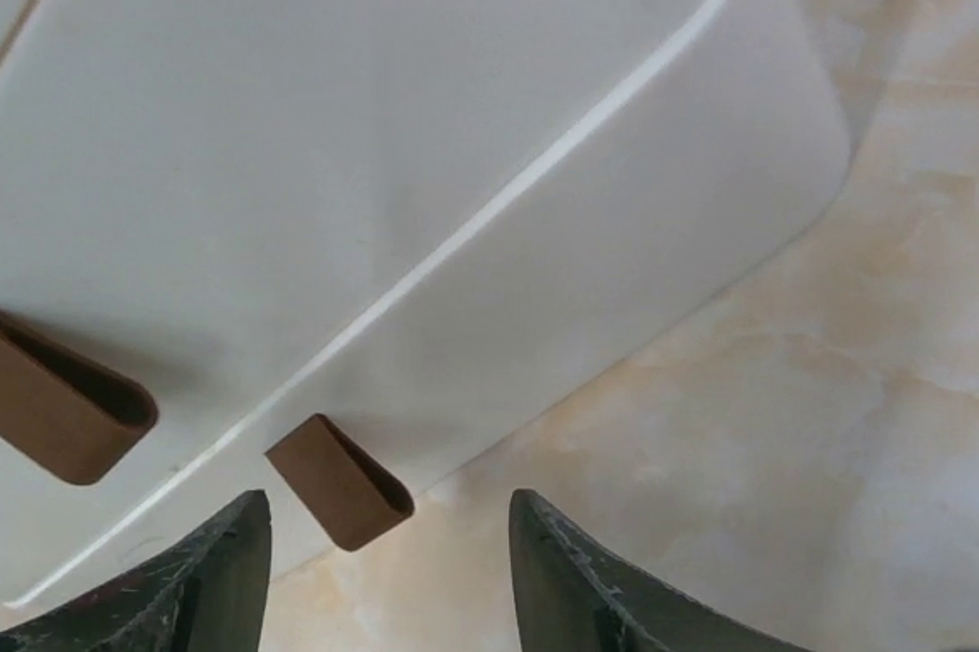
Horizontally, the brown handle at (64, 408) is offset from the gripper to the left.
